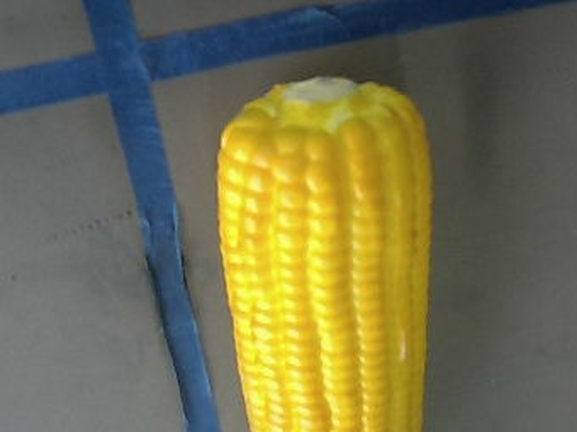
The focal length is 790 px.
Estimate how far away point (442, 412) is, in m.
0.27
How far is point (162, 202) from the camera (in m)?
0.20
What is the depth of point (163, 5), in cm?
18.2
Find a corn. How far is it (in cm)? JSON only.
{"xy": [324, 195], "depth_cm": 16.6}
